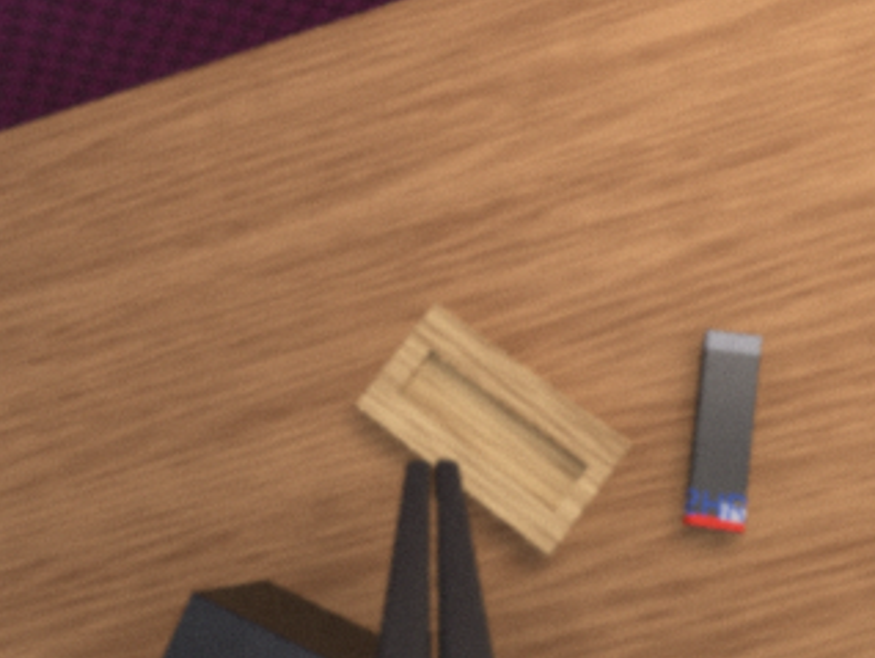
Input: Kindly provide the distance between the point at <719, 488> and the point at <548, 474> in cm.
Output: 7.6
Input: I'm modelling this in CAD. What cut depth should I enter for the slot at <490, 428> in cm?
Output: 0.8
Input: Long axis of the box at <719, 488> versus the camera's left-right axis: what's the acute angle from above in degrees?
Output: 80
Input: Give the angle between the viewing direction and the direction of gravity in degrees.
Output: 17
